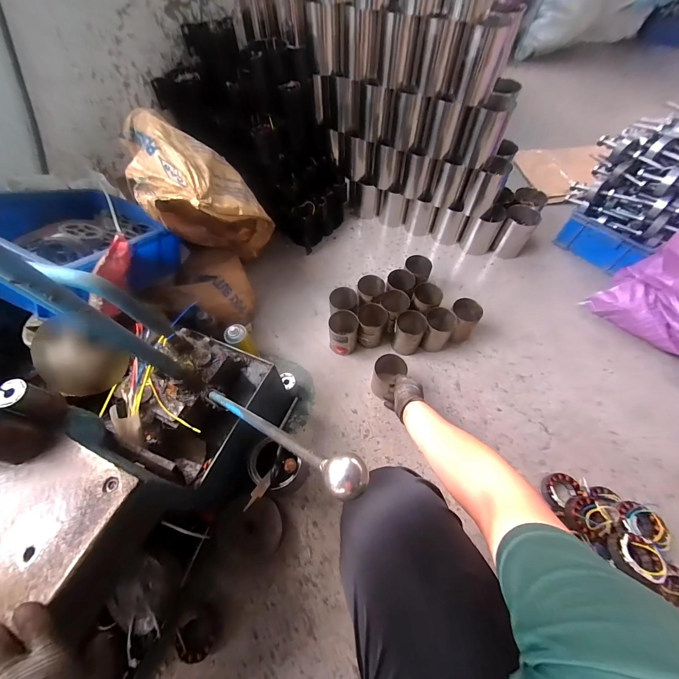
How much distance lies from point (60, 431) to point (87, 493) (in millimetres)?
115

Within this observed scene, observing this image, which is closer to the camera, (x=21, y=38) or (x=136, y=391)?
(x=136, y=391)

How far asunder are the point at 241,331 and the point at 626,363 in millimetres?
1161

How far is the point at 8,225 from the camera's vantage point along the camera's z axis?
0.691 metres

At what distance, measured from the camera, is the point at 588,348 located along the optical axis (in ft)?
3.135

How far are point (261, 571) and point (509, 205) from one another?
1.375 metres

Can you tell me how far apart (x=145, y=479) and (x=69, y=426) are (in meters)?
0.155

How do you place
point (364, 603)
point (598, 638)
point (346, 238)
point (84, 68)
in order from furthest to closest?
point (346, 238)
point (84, 68)
point (364, 603)
point (598, 638)

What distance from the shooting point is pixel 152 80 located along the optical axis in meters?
0.946

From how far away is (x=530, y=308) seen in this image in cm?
102.7

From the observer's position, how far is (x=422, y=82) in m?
0.891

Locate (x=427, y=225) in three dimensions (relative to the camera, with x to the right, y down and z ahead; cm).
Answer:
(36.3, -47.2, 123.4)

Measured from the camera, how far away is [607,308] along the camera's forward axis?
101.6 cm

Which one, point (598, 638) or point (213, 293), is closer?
point (598, 638)

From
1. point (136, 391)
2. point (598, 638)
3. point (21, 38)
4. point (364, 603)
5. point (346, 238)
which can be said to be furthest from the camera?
point (346, 238)

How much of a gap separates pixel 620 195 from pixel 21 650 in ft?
5.539

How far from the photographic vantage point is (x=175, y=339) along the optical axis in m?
0.577

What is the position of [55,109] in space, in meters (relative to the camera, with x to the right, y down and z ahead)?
(-0.725, -0.589, 0.764)

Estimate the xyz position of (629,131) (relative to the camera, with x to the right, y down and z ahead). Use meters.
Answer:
(0.999, -0.717, 1.031)

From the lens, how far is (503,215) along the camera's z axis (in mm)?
1140

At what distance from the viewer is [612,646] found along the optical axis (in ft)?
0.599

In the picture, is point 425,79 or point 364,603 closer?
point 364,603

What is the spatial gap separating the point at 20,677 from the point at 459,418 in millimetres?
880
